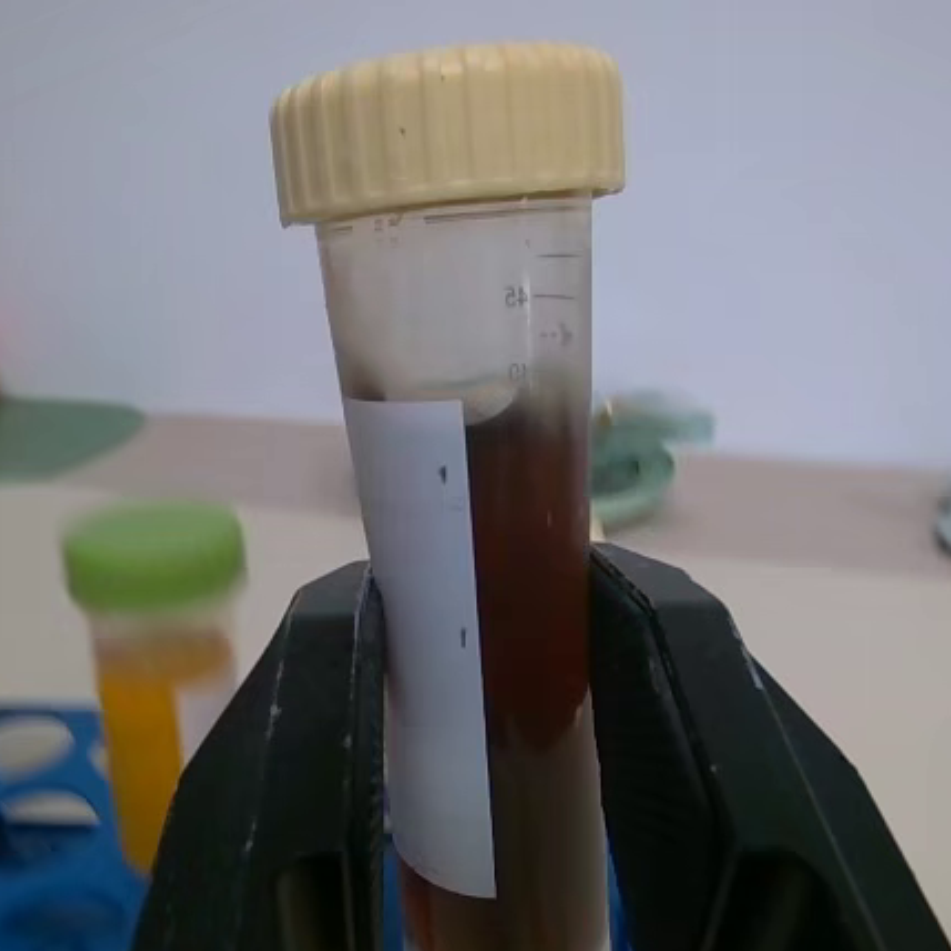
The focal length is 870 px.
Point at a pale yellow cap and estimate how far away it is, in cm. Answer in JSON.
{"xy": [473, 120], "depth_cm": 6.9}
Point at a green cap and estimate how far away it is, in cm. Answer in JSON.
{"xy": [136, 555], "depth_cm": 16.5}
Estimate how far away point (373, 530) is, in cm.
8.7
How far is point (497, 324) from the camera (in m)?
0.076
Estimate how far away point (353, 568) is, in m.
0.093
